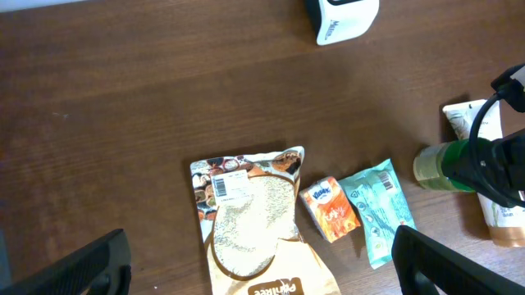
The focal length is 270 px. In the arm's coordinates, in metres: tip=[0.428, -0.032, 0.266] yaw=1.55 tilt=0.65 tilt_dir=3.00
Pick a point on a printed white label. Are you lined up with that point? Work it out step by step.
Printed white label: at (232, 191)
Going straight down, the gripper lands at: (243, 211)
Gap right in the picture ~ -0.016 m
Gap up in the picture ~ 0.026 m
Picture right, in the arm's axes = (cos(yaw), sin(yaw)) = (cos(1.55), sin(1.55)) = (0.021, 1.000)
Picture up, in the arm's axes = (-sin(yaw), cos(yaw)) = (-1.000, 0.021)
Move = gap right * picture right + gap up * picture up = -0.016 * (0.021, 1.000) + 0.026 * (-1.000, 0.021) = (-0.026, -0.015) m
Goal = tip + move = (0.428, -0.032) + (-0.026, -0.015) = (0.402, -0.047) m
Length of the move = sqrt((-0.026)**2 + (-0.015)**2) = 0.030 m
Lined up (within 0.02 m)? 0.030 >= 0.02, so no
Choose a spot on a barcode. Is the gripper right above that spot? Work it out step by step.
Barcode: at (383, 175)
Going straight down, the gripper lands at: (243, 211)
Gap right in the picture ~ 0.189 m
Gap up in the picture ~ 0.048 m
Picture right, in the arm's axes = (cos(yaw), sin(yaw)) = (cos(1.55), sin(1.55)) = (0.021, 1.000)
Picture up, in the arm's axes = (-sin(yaw), cos(yaw)) = (-1.000, 0.021)
Move = gap right * picture right + gap up * picture up = 0.189 * (0.021, 1.000) + 0.048 * (-1.000, 0.021) = (-0.044, 0.190) m
Goal = tip + move = (0.428, -0.032) + (-0.044, 0.190) = (0.384, 0.158) m
Length of the move = sqrt((-0.044)**2 + 0.190**2) = 0.195 m
Lined up (within 0.02 m)? 0.195 >= 0.02, so no
